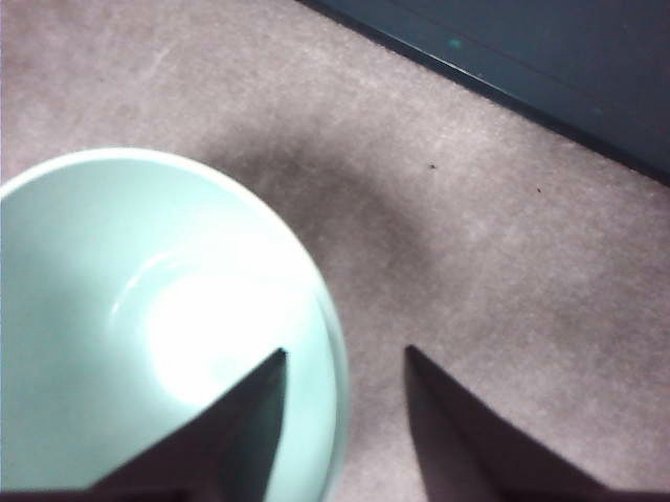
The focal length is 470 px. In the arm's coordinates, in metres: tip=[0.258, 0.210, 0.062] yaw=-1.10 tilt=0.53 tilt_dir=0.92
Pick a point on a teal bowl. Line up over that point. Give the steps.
Teal bowl: at (154, 281)
Where the gripper would land: (347, 362)
Offset right in the picture ≈ -0.075 m
Offset up in the picture ≈ 0.022 m
Picture right, in the arm's axes = (cos(yaw), sin(yaw)) = (cos(-1.10), sin(-1.10)) = (0.454, -0.891)
Picture up, in the arm's axes = (-sin(yaw), cos(yaw)) = (0.891, 0.454)
Move = offset right × picture right + offset up × picture up = -0.075 × (0.454, -0.891) + 0.022 × (0.891, 0.454) = (-0.014, 0.077) m
Target = tip + move = (0.258, 0.210) + (-0.014, 0.077) = (0.244, 0.287) m
Length of the move = √((-0.014)² + 0.077²) = 0.078 m
Lined up before moving (within 0.02 m)? 0.078 ≥ 0.02, so no
